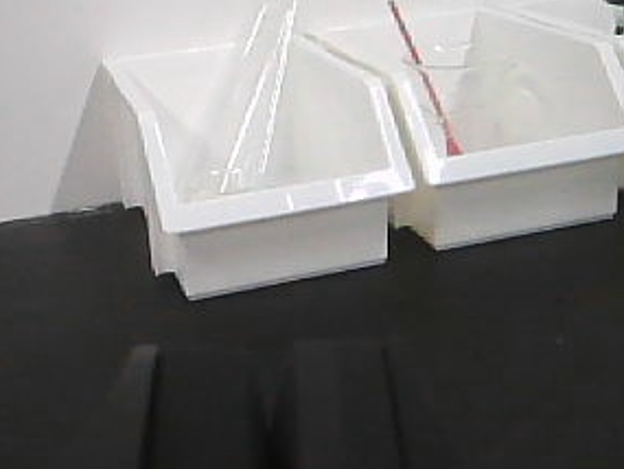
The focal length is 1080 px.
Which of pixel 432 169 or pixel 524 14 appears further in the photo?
pixel 524 14

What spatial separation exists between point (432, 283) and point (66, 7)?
0.337 m

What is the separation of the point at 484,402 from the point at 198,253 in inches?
7.76

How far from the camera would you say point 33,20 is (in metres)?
0.759

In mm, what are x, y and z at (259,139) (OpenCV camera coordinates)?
(-39, -71, 799)

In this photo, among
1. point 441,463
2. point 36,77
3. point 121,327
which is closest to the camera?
point 441,463

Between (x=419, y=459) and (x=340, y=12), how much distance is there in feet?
2.495

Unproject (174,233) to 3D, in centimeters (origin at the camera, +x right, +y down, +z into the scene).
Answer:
(-7.7, -0.1, 59.9)

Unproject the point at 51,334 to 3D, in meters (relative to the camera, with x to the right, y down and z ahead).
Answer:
(-0.149, 0.057, 0.619)

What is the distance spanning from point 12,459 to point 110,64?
0.359m

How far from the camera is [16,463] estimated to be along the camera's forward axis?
1.633ft

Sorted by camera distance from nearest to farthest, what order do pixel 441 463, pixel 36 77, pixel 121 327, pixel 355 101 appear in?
pixel 441 463
pixel 121 327
pixel 355 101
pixel 36 77

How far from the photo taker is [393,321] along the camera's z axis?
1.970ft

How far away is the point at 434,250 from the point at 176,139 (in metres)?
0.228

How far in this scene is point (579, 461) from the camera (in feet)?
1.528

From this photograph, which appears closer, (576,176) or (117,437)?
(117,437)

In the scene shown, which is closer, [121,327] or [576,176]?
[121,327]

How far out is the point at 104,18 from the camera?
77.5 centimetres

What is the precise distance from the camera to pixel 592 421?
0.494 m

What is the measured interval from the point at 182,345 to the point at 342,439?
0.501 m

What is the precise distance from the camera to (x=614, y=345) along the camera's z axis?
556 millimetres

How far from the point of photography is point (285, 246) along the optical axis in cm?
64.4

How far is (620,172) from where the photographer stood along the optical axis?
748 millimetres
